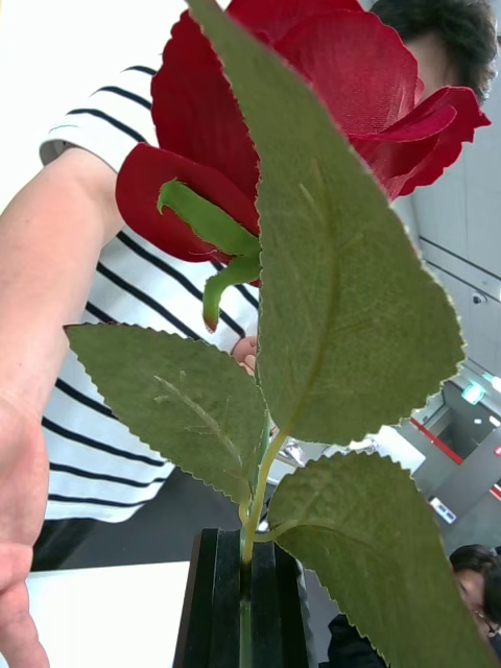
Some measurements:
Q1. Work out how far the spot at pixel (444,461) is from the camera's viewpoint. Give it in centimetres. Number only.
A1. 484.4

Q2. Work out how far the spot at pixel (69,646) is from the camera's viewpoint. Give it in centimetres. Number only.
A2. 50.0

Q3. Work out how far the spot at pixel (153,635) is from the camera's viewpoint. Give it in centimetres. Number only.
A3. 61.6

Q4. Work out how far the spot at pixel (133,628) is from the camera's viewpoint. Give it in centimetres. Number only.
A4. 59.4

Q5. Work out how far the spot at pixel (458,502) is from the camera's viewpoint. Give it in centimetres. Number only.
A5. 469.2

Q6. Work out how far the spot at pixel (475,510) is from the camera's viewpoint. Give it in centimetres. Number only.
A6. 467.6

